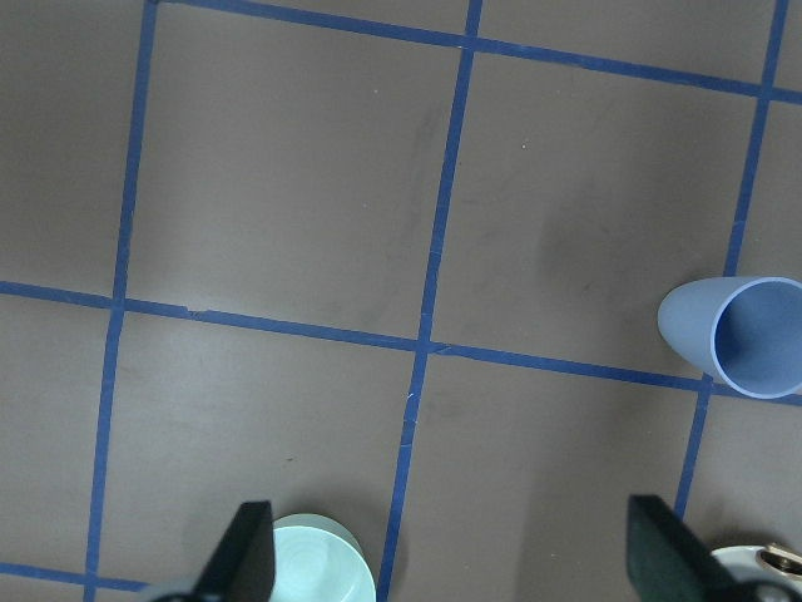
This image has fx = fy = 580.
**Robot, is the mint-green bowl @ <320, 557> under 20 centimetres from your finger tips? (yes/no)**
No

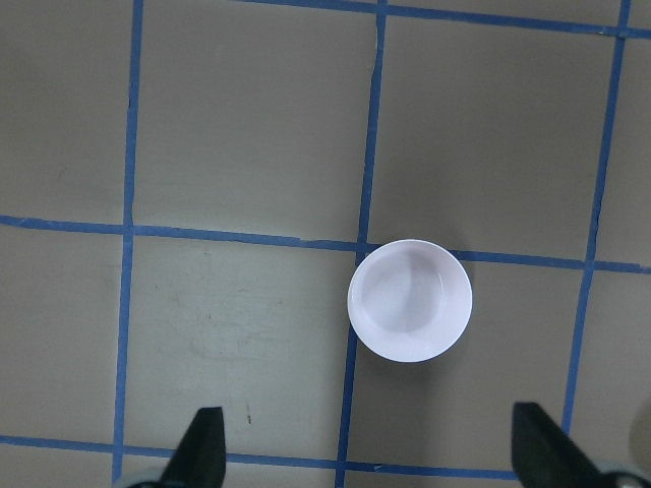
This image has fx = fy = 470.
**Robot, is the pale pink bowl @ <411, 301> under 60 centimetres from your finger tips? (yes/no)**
Yes

